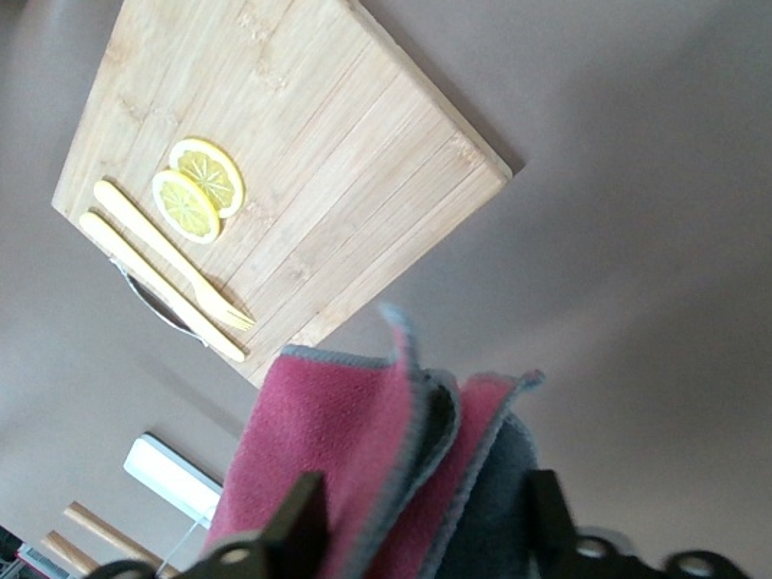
**Question:** What planar move lines the claw up with the wooden board at pixel (241, 48), no forward motion? Reply in plain English.
**Answer:** Approximately 11.8 cm to the left and 18.1 cm up.

**Question:** From the tips of the fingers, how far is it to the pink-crimson cloth at pixel (341, 416)? Reply in plain English.
**Answer:** The pink-crimson cloth at pixel (341, 416) is 3.4 cm away.

**Question:** how far in front of the tool tip is the wooden board at pixel (241, 48), along the approach
Reply in plain English.
**Answer:** About 18.3 cm.

